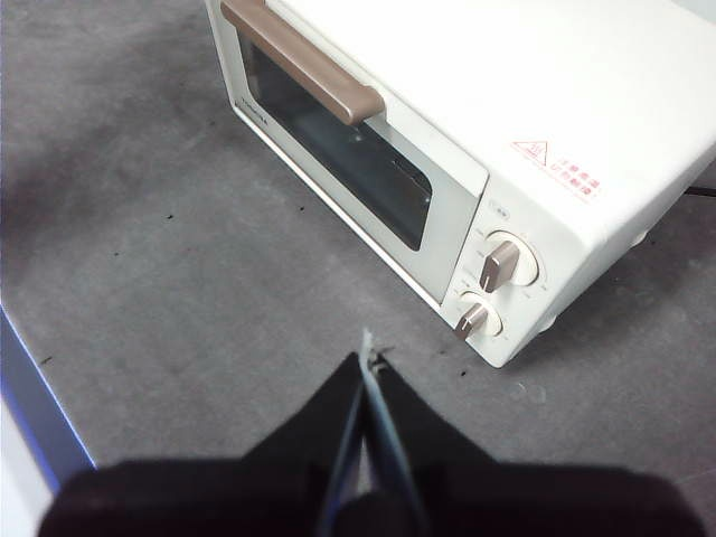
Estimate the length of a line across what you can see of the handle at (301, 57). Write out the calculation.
Actual size ~ 2.4 cm
Endpoints: (288, 73), (312, 45)
Apparent size = sqrt((312 - 288)**2 + (73 - 45)**2) = 37 px
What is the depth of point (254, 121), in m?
0.49
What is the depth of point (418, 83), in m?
0.29
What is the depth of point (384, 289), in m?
0.45
